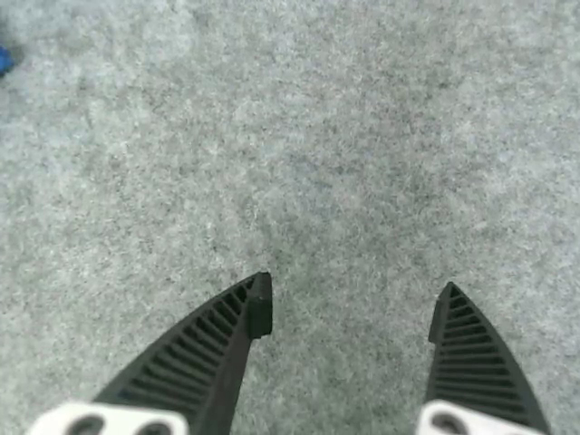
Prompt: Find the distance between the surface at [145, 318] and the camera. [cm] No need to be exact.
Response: Approx. 15cm

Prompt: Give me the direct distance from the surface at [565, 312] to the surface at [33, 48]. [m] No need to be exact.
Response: Approx. 0.23m

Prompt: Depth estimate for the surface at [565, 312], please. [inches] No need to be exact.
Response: Approx. 6in

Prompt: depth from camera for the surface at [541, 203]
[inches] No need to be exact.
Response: Approx. 6in

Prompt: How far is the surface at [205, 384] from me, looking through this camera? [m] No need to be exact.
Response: Approx. 0.08m

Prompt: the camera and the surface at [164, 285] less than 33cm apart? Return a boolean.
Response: True

